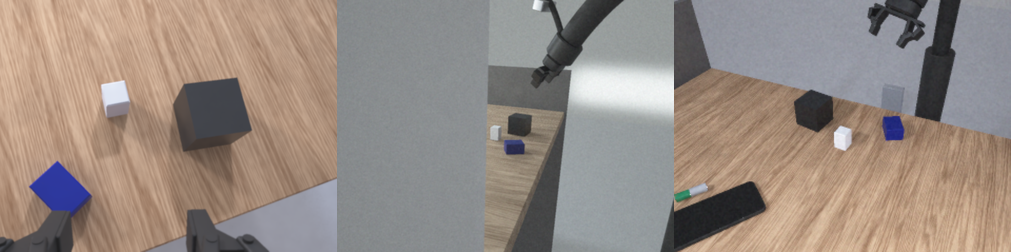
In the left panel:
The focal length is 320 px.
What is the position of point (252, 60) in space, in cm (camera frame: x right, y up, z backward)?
(10.7, 8.5, -41.3)

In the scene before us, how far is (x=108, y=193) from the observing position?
33.2 centimetres

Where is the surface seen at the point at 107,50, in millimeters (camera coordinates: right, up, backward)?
(-75, 92, -381)

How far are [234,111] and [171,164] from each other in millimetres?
91

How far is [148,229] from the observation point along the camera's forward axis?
12.95 inches

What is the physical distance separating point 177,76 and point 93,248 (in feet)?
0.713

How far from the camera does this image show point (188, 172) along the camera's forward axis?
13.95 inches

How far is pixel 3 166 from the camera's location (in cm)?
32.1

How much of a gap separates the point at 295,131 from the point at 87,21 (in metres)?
0.290

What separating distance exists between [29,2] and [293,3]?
354mm

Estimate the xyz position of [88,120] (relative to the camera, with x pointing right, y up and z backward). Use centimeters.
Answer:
(-9.0, 0.6, -35.1)

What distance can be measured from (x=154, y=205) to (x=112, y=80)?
153 millimetres

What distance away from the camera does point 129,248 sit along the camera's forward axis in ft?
1.050

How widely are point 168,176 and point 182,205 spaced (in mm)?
34

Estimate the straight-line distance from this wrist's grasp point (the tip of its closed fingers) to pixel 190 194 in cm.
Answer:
19.8

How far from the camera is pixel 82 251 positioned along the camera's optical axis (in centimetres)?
31.2

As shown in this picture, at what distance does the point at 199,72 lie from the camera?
0.394 meters

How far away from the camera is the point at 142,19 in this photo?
1.318ft

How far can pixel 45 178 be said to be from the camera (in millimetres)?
298
